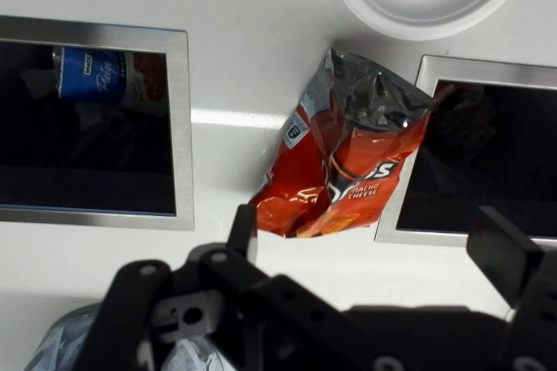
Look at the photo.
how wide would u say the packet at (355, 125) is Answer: 10.3 cm
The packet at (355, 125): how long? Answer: 14.9 cm
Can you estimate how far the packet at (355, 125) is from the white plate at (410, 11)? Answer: 11.7 cm
